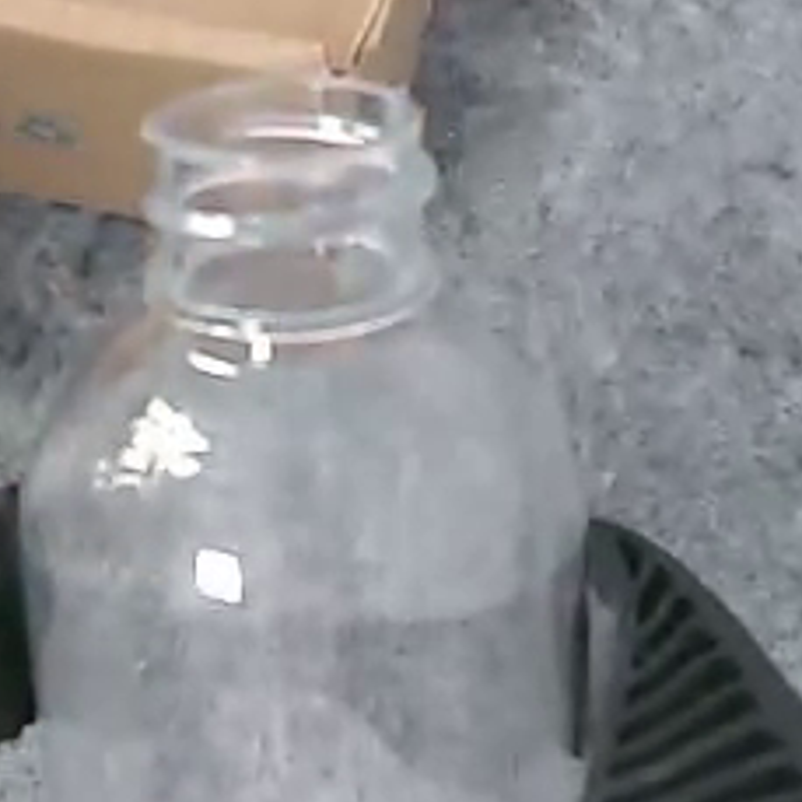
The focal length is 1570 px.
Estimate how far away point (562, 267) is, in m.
0.218
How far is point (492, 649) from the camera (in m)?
0.121
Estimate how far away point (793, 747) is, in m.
0.103
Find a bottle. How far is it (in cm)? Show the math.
Position in the image: (302, 499)
Edge pixels: (33, 611), (572, 611)
Size in the image = 572 - 33 = 539 px
Actual size ≈ 4.2 cm
Distance from the camera = focal length · actual size / size in the image = 1570 · 4.2 / 539 = 12.2 cm
